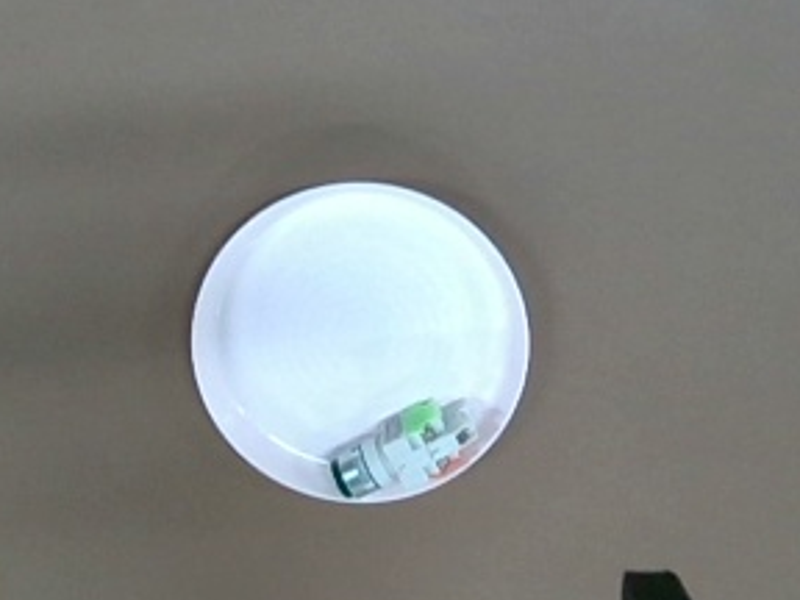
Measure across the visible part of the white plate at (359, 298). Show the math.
Actual span ≈ 18.3 cm
Opposite edges: (193, 343), (526, 343)
Span in pixels = 526 - 193 = 333 px
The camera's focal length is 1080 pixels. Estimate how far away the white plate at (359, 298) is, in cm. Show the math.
Depth = focal length × actual span / span in pixels = 1080 × 18.3 / 333 = 59.4 cm
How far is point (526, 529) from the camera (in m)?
0.626
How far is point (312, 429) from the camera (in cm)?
60.9
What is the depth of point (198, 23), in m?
0.568
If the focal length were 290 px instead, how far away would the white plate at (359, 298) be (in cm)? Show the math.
Depth = focal length × actual span / span in pixels = 290 × 18.3 / 333 = 15.9 cm
